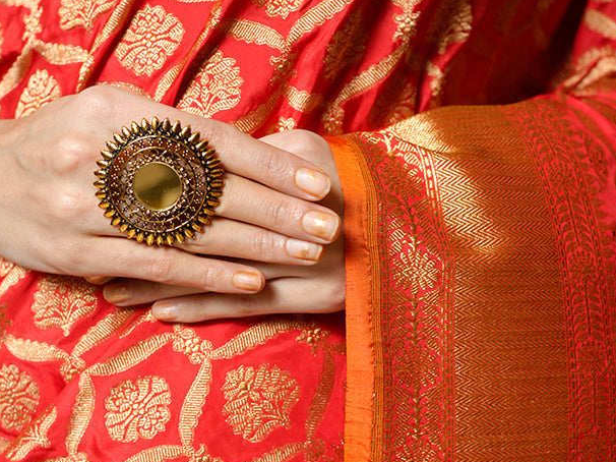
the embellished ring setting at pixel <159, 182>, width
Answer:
The embellished ring setting at pixel <159, 182> measures 0.050 metres across.
